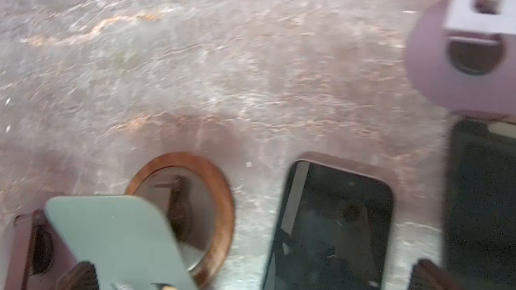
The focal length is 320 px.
Query: To tow the grey phone stand @ (123, 250) further from the centre of the photo, which side of it should the rope be tied to, right or left?
Result: Left.
Query: Were the photo reflected across its horizontal midline, where would the grey phone stand @ (123, 250) end up, left or right?
Result: Left.
